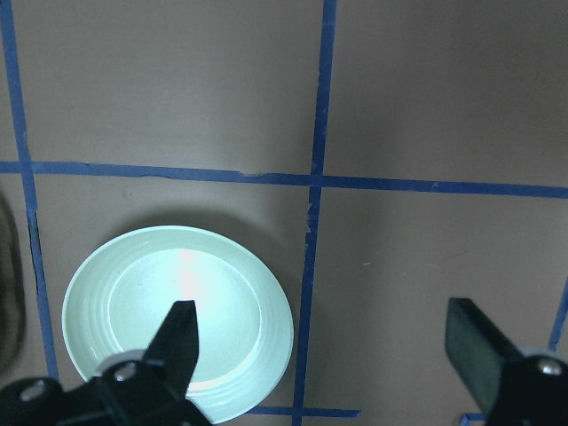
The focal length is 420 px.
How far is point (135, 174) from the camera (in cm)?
34.0
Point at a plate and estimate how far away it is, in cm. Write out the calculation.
Location: (122, 290)
Edges: (71, 279), (290, 353)
Apparent span = sqrt((290 - 71)^2 + (353 - 279)^2) = 231 px
Real span: about 19.3 cm
Distance = focal length * real span / apparent span = 420 * 19.3 / 231 = 35.1 cm
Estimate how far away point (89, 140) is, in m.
0.33
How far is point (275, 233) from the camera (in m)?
0.36
